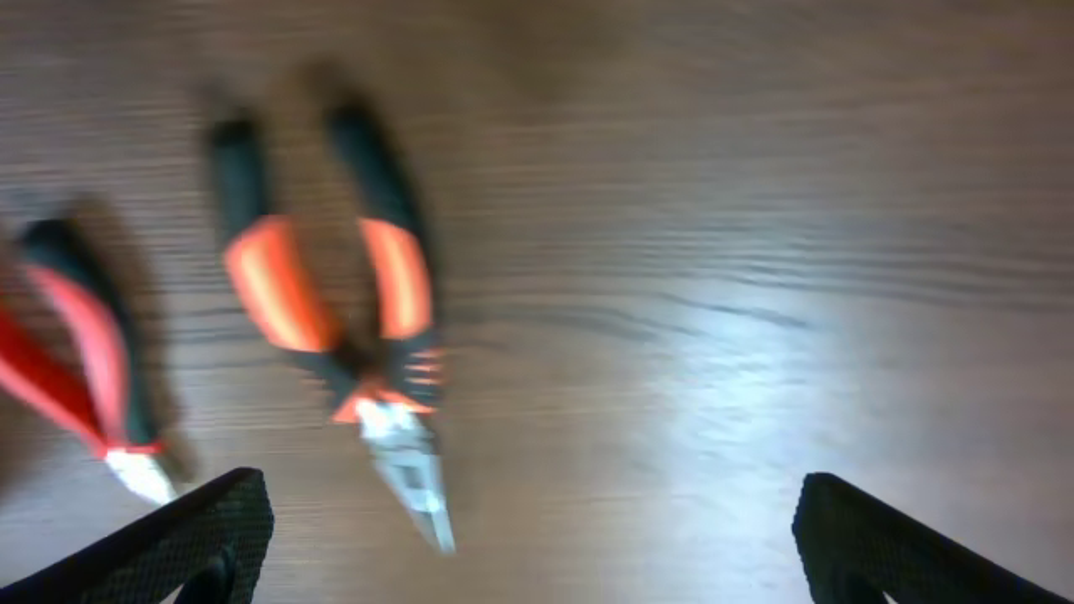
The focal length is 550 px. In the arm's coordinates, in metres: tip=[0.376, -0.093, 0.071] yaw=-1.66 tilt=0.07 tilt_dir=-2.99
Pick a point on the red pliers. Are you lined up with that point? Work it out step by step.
Red pliers: pixel (94, 405)
Spot straight below the gripper: (529, 290)
Offset right in the picture ~ -0.145 m
Offset up in the picture ~ -0.042 m
Picture right, in the arm's axes = (cos(yaw), sin(yaw)) = (cos(-1.66), sin(-1.66)) = (-0.089, -0.996)
Picture up, in the arm's axes = (-sin(yaw), cos(yaw)) = (0.996, -0.089)
Move = offset right * picture right + offset up * picture up = -0.145 * (-0.089, -0.996) + (-0.042) * (0.996, -0.089) = (-0.029, 0.148) m
New position = tip + move = (0.376, -0.093) + (-0.029, 0.148) = (0.347, 0.055) m
Length of the move = sqrt((-0.029)**2 + 0.148**2) = 0.151 m
Lined up (within 0.02 m)? 0.151 >= 0.02, so no
